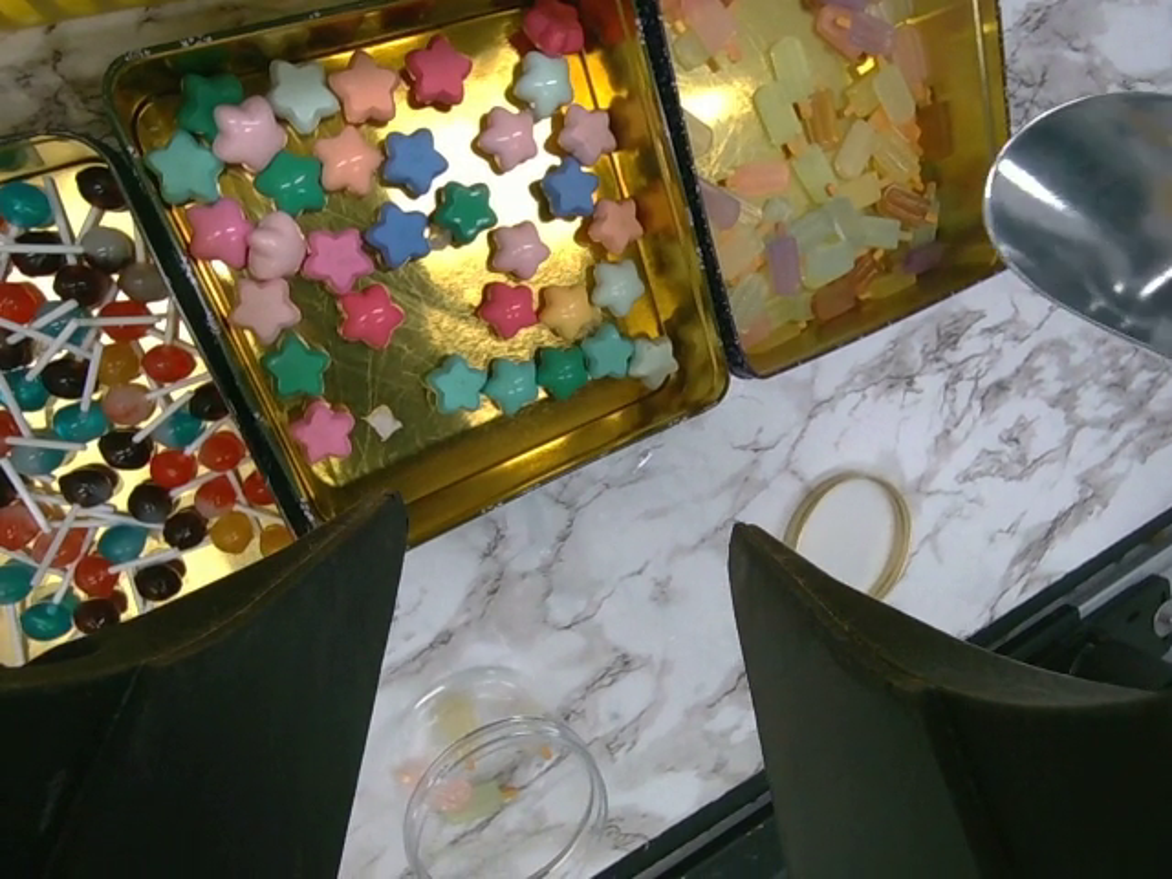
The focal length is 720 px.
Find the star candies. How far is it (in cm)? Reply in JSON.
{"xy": [422, 238], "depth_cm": 26.9}
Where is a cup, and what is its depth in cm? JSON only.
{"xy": [504, 806], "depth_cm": 35.5}
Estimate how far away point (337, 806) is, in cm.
11.5
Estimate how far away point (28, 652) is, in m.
0.254
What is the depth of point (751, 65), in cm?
31.8
